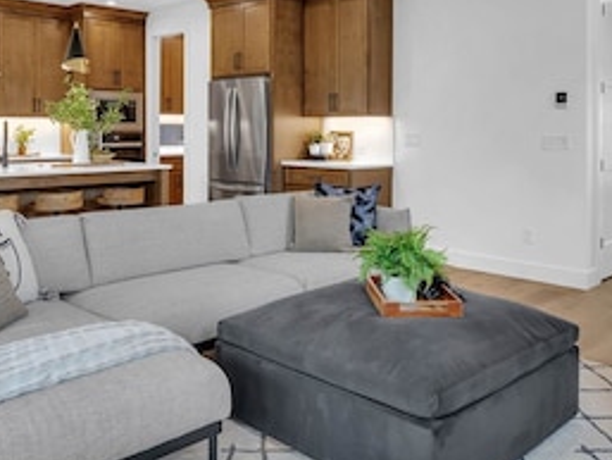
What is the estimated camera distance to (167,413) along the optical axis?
2211mm

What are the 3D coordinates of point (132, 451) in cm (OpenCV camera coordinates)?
(-53, 66, 215)

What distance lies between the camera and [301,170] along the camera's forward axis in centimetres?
663

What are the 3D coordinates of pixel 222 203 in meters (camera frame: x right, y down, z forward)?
(-0.53, -0.18, 4.25)

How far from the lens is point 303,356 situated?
8.50 ft

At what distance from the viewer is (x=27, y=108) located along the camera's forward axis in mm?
7854

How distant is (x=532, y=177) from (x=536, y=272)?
78 centimetres

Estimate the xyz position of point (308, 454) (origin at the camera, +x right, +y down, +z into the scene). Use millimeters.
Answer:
(6, 804, 2615)

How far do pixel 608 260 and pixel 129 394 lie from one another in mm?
4762

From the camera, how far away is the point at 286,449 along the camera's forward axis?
276 centimetres

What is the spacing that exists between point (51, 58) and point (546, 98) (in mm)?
5733

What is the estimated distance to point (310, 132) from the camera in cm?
705

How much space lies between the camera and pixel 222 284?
11.5ft

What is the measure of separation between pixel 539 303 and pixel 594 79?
1.83 m

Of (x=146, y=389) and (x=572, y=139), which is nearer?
(x=146, y=389)

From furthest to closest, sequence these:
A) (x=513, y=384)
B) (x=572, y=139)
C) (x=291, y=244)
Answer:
(x=572, y=139), (x=291, y=244), (x=513, y=384)

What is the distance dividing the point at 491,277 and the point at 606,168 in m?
1.31

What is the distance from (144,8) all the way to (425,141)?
13.5ft

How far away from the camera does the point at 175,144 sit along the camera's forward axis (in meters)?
8.80

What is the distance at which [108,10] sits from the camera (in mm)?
8018

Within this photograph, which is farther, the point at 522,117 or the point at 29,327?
the point at 522,117

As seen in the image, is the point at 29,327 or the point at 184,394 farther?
the point at 29,327

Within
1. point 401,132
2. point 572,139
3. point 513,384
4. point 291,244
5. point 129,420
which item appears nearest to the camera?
point 129,420
